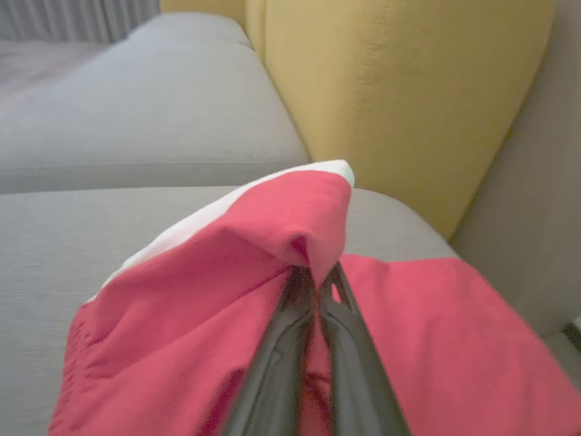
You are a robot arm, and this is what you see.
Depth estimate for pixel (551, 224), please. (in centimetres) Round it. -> approximately 44 cm
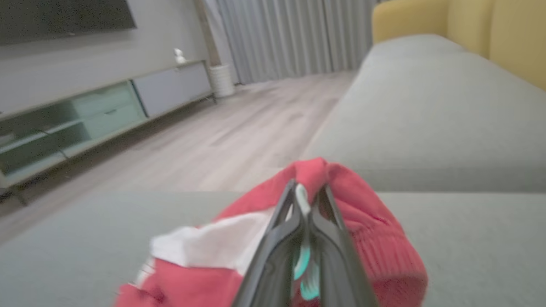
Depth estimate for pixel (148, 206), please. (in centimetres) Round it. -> approximately 45 cm
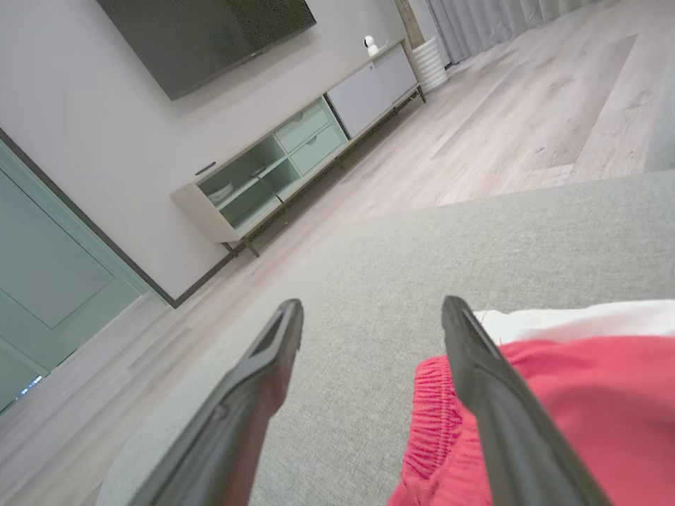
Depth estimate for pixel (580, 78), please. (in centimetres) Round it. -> approximately 148 cm
